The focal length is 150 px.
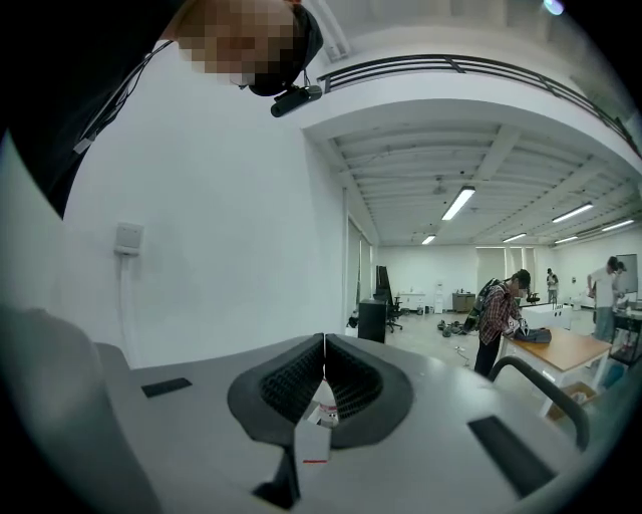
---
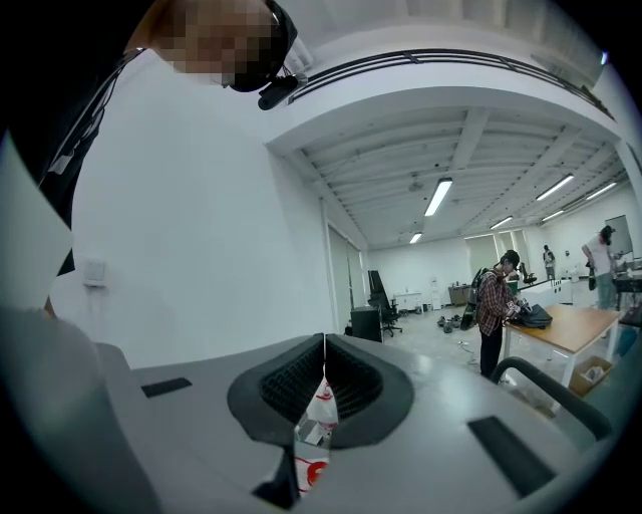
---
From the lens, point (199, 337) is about 0.5 meters away.
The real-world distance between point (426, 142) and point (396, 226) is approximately 2.8 meters.
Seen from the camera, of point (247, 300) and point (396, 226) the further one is point (396, 226).
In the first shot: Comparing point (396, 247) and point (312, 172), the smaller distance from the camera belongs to point (312, 172).
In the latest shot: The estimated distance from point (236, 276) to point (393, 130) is 1.9 meters.
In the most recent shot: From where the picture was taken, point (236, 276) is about 0.7 meters away.
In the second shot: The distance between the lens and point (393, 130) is 1.2 meters.
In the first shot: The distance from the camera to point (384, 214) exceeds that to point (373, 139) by 2.0 meters.
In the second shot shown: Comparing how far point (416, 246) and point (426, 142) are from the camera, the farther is point (416, 246).
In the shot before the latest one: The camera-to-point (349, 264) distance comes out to 3.0 meters.
